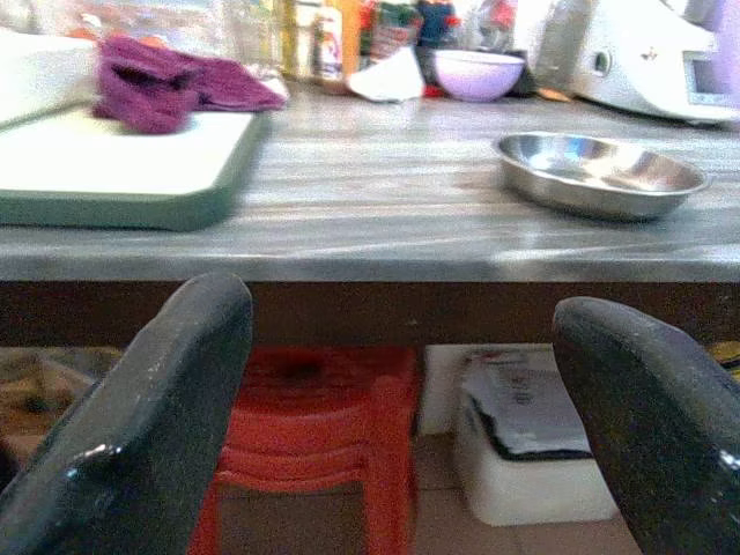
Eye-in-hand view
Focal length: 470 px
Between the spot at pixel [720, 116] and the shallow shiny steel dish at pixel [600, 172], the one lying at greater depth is the spot at pixel [720, 116].
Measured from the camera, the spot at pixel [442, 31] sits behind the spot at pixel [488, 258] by 497 mm.
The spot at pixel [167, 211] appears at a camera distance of 259 mm.
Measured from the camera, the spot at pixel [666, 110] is 654 mm away.
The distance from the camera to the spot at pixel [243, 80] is 489 mm.
